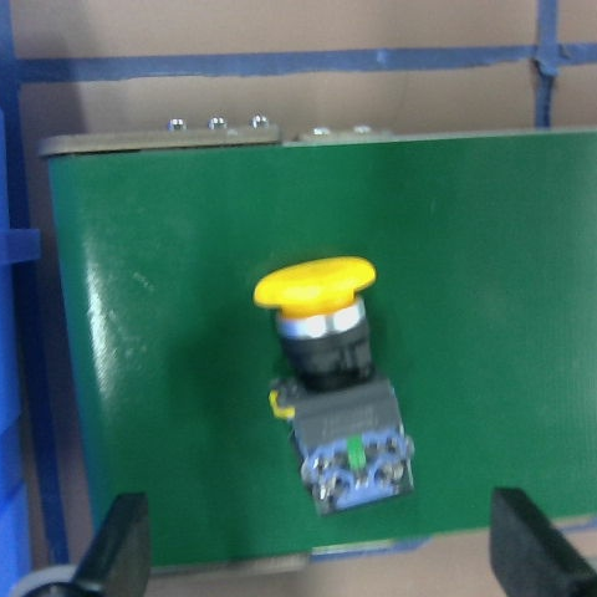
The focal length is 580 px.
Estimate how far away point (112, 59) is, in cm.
25.6
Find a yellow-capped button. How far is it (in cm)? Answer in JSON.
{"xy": [321, 286], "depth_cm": 19.0}
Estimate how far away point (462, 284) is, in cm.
20.9
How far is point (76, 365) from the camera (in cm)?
20.0
